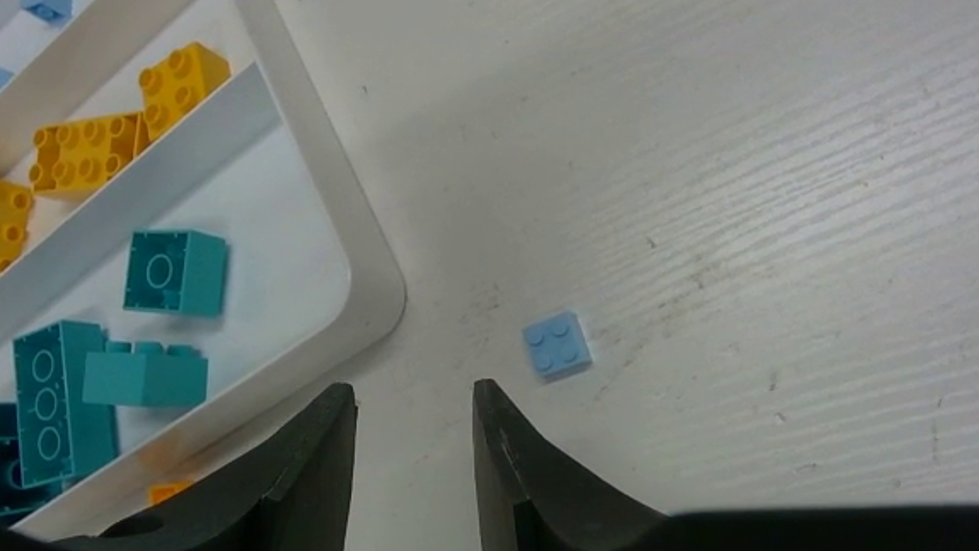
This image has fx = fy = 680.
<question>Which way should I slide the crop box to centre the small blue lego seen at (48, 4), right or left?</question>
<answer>left</answer>
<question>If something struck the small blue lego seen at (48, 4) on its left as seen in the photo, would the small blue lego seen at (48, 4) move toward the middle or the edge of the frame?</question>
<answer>the middle</answer>
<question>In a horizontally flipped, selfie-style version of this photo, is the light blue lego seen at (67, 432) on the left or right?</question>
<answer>right</answer>
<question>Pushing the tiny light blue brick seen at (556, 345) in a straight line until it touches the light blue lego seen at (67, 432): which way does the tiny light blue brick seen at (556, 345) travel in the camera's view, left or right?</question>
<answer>left</answer>
